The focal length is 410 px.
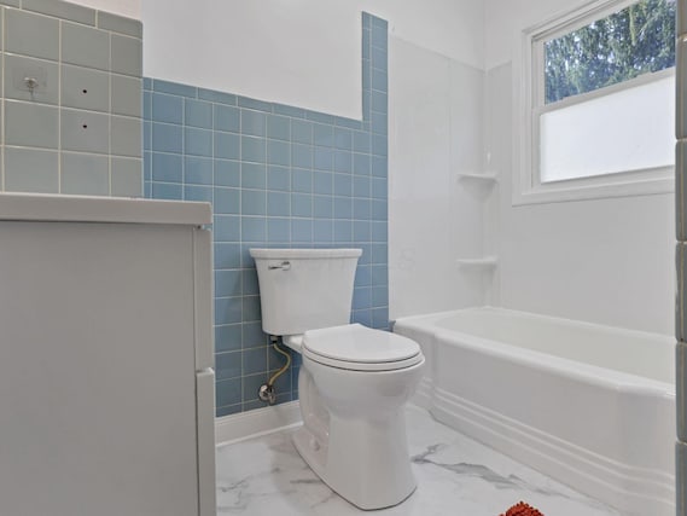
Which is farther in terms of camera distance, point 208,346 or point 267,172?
point 267,172

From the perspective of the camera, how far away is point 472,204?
2595mm

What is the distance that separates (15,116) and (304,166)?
1.08 metres

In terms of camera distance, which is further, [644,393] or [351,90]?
[351,90]

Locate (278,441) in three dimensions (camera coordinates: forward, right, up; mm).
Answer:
(1736, -277, -779)

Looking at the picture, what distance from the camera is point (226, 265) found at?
5.64 feet

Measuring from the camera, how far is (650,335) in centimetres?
184

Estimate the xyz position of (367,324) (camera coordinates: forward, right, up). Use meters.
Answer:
(2.13, 0.12, -0.34)

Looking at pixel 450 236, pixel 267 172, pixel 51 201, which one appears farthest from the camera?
pixel 450 236

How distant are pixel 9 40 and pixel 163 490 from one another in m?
1.27

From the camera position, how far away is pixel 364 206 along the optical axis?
2.12 meters

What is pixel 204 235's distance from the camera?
71 cm

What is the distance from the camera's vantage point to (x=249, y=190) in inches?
69.8

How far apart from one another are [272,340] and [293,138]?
926 mm

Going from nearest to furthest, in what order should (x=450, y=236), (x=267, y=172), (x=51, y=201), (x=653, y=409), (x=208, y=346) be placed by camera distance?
1. (x=51, y=201)
2. (x=208, y=346)
3. (x=653, y=409)
4. (x=267, y=172)
5. (x=450, y=236)

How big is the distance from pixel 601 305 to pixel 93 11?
242 cm

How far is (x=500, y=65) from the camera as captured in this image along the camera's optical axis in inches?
100

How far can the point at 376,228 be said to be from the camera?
2.16 m

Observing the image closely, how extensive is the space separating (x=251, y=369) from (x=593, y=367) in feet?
4.35

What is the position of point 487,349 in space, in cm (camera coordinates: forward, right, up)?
(171, 60, -38)

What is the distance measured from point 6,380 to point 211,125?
1328mm

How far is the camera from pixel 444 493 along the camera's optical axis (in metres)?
1.35
